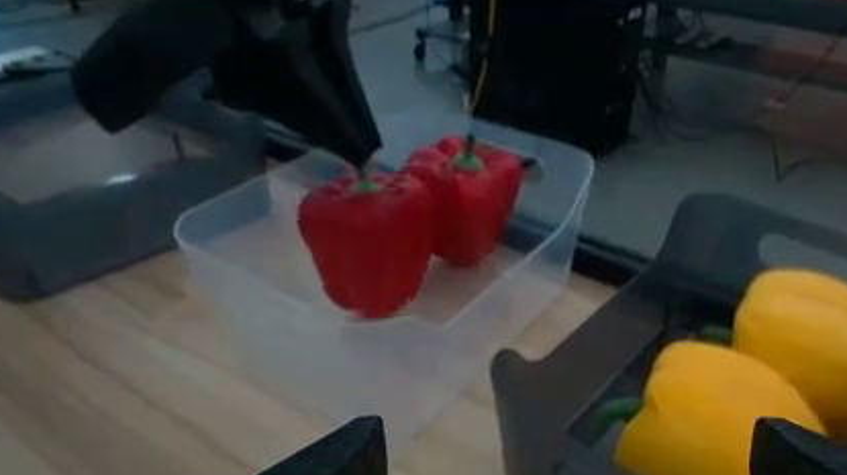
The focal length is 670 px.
> Would the gripper still be short of the dark bin at column 539, row 439 after advancing 7 cm in the direction it points? True or false?
True.
> Tell me if the tool tip is pointed at the dark bin at column 539, row 439 with no more than 3 cm of miss. True or false?
False.
